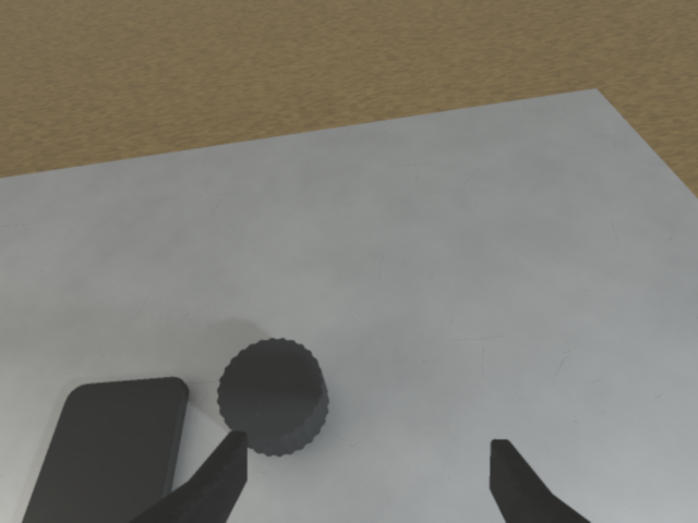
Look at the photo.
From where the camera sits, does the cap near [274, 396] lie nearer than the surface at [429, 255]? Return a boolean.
True
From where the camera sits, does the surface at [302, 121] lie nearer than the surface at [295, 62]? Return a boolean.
True
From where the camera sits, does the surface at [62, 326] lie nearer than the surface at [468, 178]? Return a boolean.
True
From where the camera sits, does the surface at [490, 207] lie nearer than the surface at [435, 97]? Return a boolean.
True
